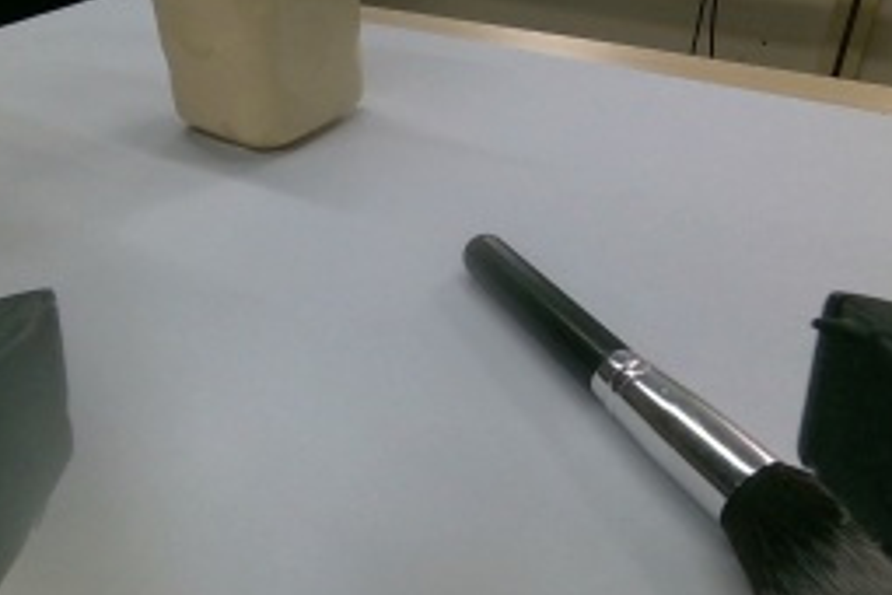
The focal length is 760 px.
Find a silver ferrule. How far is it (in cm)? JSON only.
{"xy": [701, 449], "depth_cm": 18.3}
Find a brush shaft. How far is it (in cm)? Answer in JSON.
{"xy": [547, 309], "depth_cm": 23.7}
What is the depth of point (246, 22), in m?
0.33
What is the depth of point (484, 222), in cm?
30.8
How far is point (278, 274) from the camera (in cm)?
28.7
